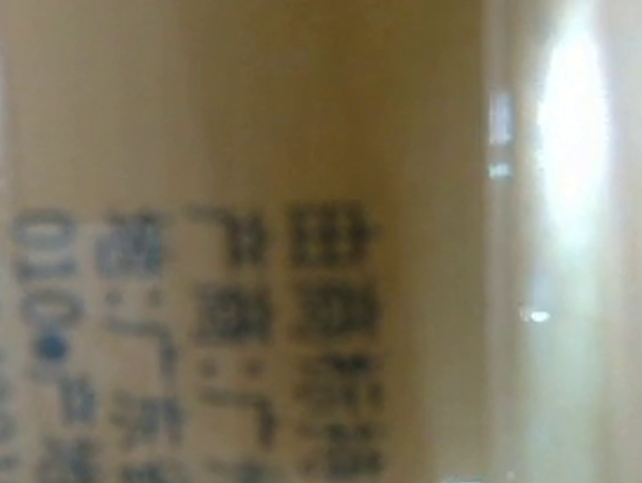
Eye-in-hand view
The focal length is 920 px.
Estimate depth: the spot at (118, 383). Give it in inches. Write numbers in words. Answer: Two inches.
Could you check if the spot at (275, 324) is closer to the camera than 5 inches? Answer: Yes.
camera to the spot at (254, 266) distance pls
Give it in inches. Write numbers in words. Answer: Two inches.
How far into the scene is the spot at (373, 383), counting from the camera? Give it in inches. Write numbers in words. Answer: Two inches.
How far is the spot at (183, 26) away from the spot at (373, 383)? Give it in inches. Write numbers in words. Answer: One inch.
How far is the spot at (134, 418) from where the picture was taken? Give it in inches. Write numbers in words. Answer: Two inches.
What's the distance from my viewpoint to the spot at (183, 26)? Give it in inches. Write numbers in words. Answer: Two inches.
